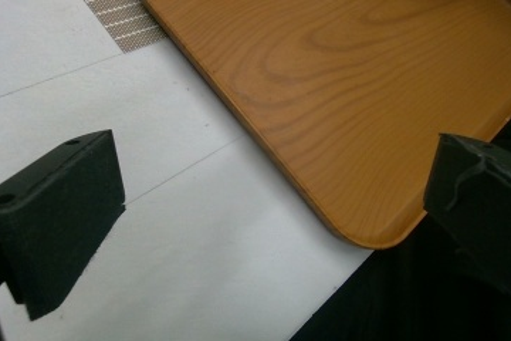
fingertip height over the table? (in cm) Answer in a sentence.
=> The drop is 7.7 centimeters.
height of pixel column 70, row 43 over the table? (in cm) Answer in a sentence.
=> Its height is 0.0 centimeters.
